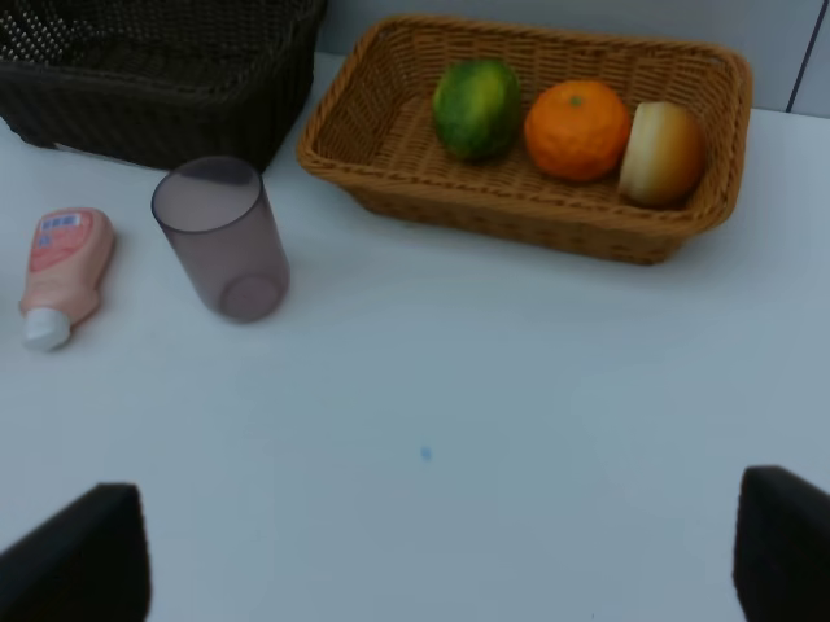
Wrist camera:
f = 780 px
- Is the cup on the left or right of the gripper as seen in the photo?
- Left
